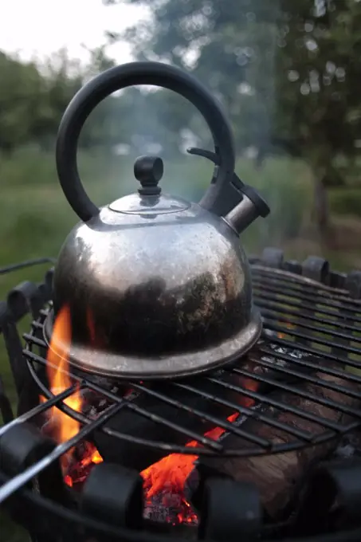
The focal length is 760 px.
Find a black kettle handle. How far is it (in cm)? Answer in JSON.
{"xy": [123, 82], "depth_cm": 69.1}
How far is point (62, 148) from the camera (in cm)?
69.2
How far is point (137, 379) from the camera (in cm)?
66.8
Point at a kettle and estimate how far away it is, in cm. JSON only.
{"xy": [154, 253], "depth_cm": 68.5}
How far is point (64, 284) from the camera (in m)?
0.72
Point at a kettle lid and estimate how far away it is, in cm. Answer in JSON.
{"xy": [149, 192], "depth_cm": 73.8}
